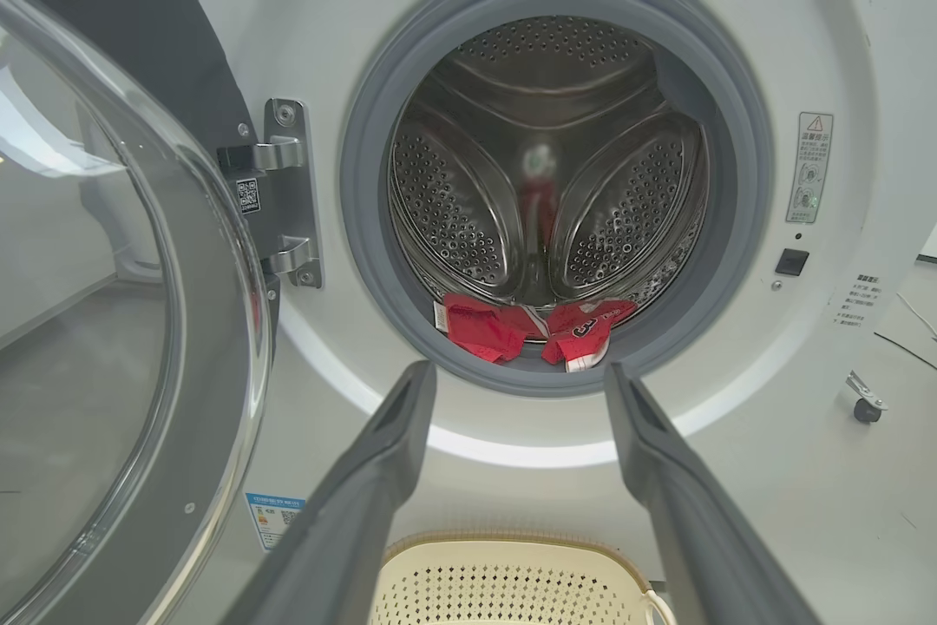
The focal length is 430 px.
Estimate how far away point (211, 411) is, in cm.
22.0
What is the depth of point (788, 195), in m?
0.326
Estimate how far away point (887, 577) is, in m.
0.714
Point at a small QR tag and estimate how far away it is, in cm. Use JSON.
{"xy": [247, 185], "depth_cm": 26.7}
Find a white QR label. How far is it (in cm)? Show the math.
Location: (815, 122)
Edges: (803, 222), (817, 113)
Apparent span = √((817 - 803)² + (222 - 113)²) = 110 px
Real span ≈ 7.9 cm
Depth = focal length · real span / apparent span = 430 · 7.9 / 110 = 30.9 cm
